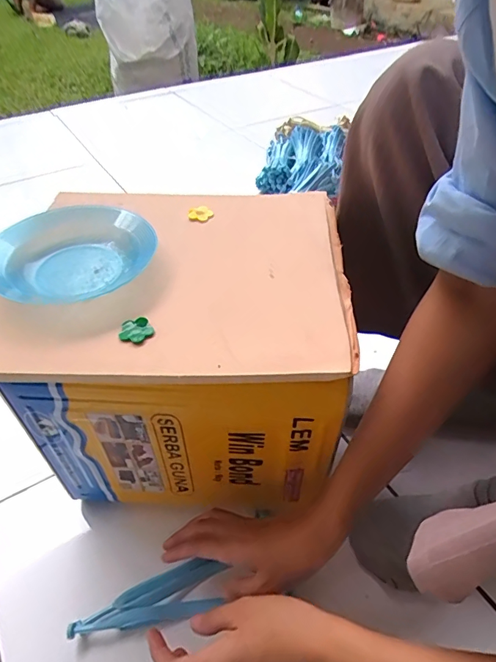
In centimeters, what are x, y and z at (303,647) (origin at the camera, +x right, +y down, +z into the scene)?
(3.5, 19.8, 26.8)

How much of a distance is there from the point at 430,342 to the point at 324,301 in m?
0.09

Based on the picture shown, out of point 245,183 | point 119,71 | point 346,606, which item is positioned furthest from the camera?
point 245,183

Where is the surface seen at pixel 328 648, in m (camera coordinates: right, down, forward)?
(0.050, 0.195, 0.264)

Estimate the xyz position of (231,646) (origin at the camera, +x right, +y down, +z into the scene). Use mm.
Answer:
(-11, 208, 283)

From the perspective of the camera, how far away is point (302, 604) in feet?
0.93

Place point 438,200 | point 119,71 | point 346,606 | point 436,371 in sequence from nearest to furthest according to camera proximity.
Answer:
point 438,200, point 436,371, point 346,606, point 119,71

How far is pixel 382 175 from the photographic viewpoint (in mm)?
368

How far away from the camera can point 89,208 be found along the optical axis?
0.37m

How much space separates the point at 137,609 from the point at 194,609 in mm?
52

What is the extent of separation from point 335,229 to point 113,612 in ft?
1.31

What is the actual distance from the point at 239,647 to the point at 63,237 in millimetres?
334

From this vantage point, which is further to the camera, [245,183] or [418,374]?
[245,183]

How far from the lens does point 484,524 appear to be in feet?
0.67

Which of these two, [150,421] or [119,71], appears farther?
[119,71]

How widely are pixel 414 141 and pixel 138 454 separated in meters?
0.34

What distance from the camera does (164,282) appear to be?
32.7cm

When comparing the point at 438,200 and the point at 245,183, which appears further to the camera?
the point at 245,183

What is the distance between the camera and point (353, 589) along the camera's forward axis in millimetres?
407

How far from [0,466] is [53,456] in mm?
124

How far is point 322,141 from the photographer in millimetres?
966

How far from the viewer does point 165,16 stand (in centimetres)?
146.7

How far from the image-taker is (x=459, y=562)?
0.22 metres
